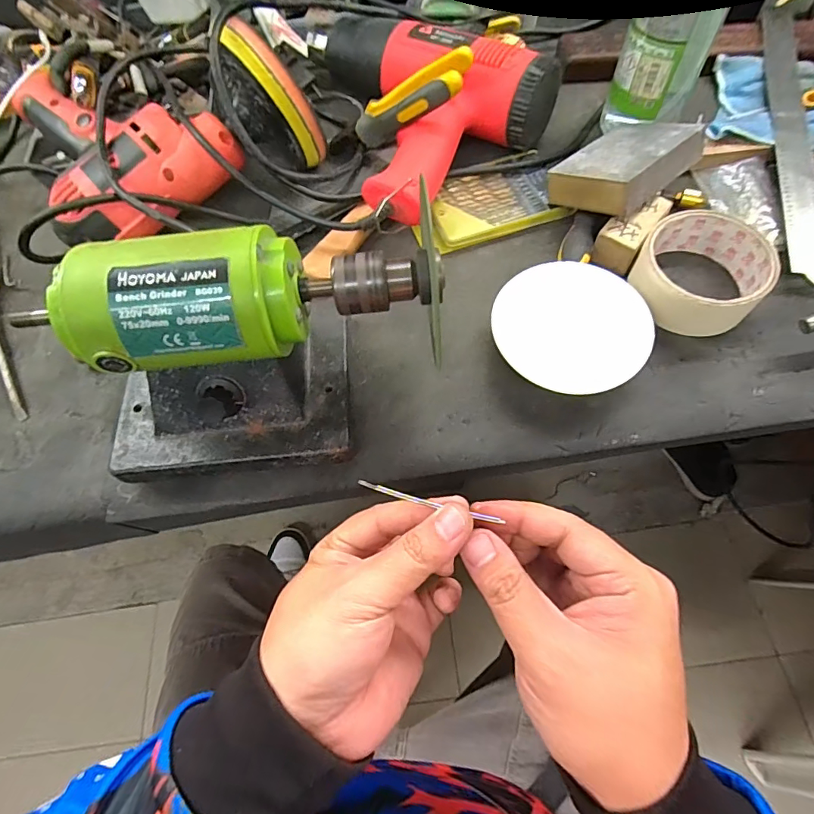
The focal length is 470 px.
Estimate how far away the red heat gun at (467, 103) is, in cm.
41.4
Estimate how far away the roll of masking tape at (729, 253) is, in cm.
34.1
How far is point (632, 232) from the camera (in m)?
0.353
